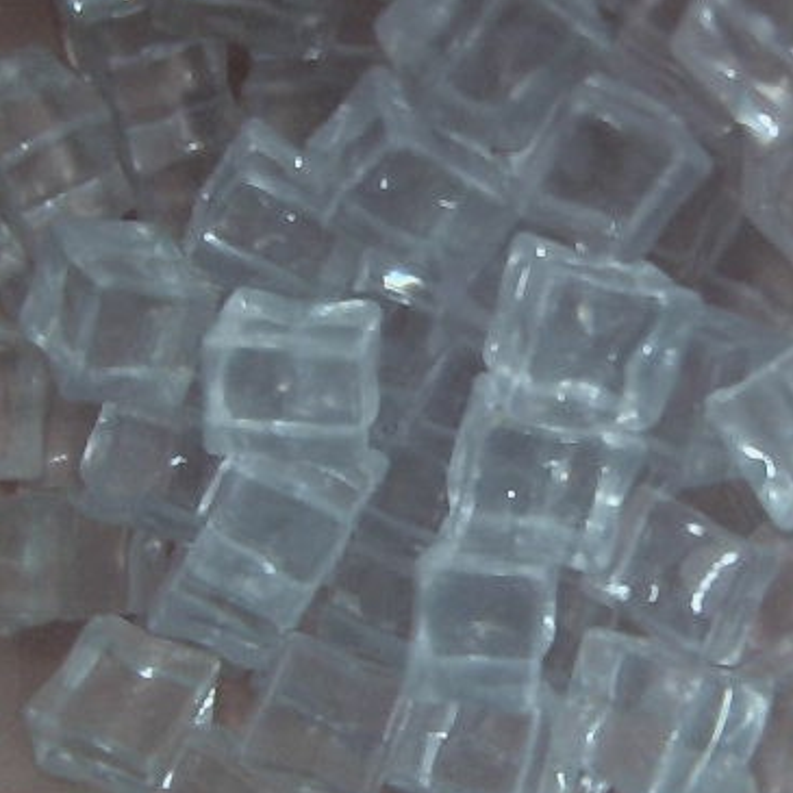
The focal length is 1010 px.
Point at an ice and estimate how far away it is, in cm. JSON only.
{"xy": [120, 309], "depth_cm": 15.7}
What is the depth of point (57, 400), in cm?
16.9
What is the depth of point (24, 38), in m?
0.163
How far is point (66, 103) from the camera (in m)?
0.162
